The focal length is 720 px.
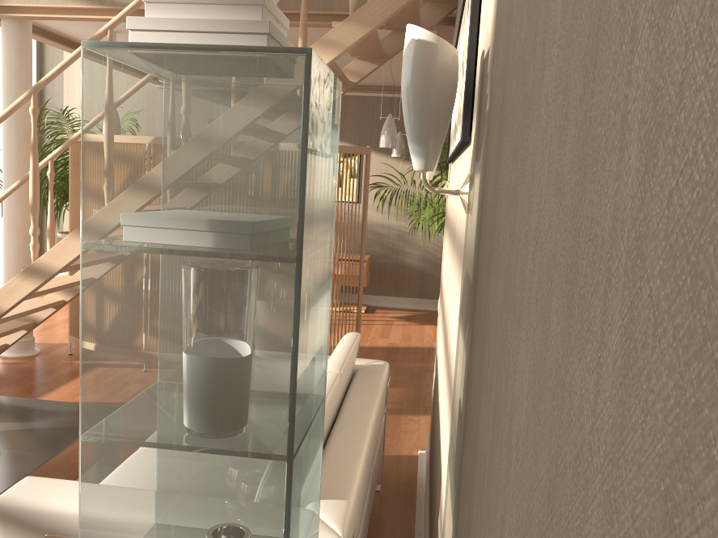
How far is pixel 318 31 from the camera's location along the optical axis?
521cm

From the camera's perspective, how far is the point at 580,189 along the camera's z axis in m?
0.40

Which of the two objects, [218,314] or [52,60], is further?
[52,60]

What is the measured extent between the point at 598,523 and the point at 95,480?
3.43 feet

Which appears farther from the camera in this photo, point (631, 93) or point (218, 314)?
point (218, 314)

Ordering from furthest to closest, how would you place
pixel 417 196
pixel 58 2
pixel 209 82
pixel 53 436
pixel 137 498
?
pixel 417 196 → pixel 58 2 → pixel 53 436 → pixel 137 498 → pixel 209 82

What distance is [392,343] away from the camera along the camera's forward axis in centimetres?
638

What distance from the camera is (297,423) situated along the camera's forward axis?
3.77 ft

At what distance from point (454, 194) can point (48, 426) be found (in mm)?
2371

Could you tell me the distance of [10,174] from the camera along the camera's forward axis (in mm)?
5061

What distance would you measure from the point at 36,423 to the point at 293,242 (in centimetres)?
245

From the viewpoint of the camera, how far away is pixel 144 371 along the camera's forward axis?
114 cm

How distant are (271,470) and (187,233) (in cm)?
40

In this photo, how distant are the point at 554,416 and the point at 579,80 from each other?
0.65 ft

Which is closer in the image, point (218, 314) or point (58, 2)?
point (218, 314)

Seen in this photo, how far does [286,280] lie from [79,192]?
176 inches

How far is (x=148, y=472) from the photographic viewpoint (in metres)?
1.16

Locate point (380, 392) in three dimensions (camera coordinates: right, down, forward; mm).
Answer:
(86, 498, 2895)

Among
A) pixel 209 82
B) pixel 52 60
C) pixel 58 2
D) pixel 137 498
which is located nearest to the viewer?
pixel 209 82

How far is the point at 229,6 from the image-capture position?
3.71ft

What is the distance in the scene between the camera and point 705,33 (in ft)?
0.74

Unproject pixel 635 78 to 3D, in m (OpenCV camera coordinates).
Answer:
(0.12, -0.08, 0.30)

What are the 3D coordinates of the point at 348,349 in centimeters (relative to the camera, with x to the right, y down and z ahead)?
(-4, 32, 288)
